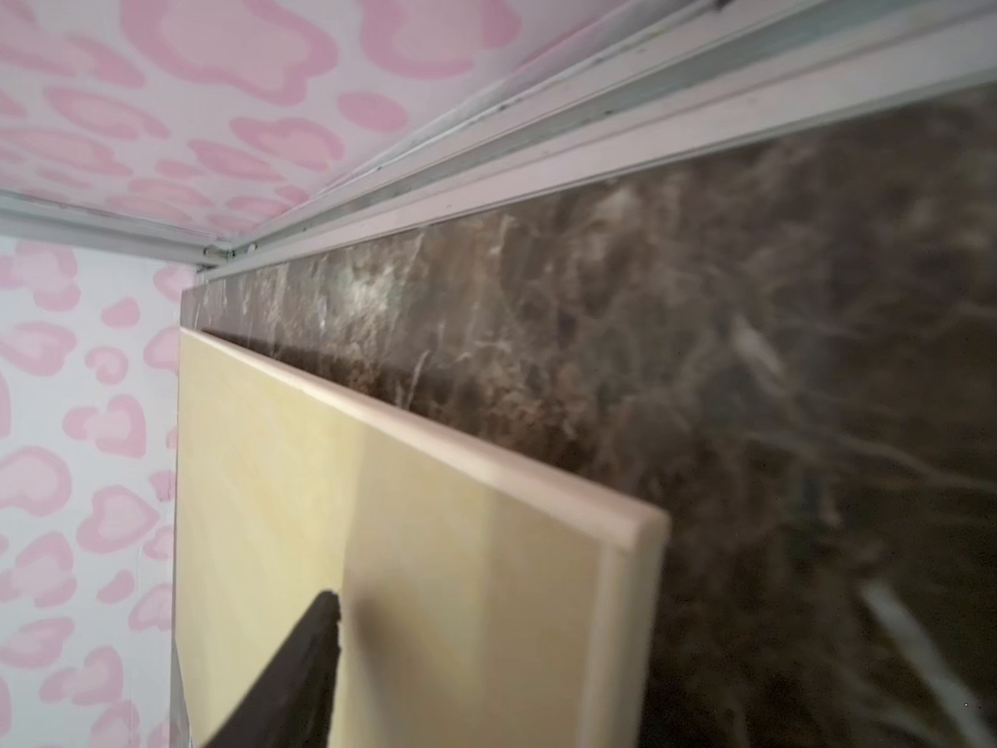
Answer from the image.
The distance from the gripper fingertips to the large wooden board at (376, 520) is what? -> 25 millimetres
